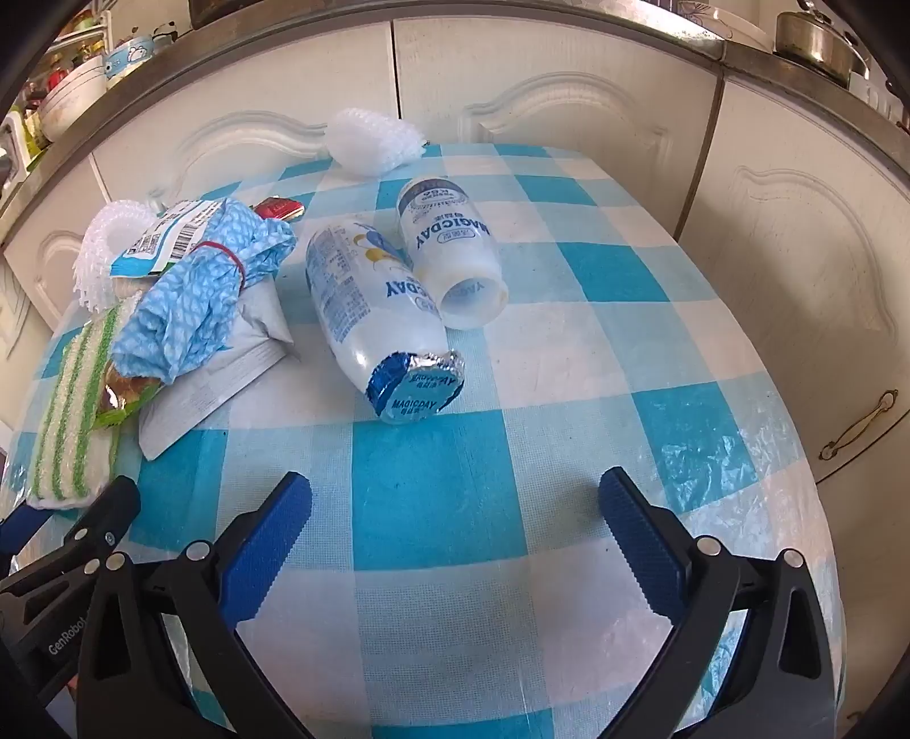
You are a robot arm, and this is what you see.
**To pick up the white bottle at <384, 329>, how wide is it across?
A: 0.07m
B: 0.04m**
B

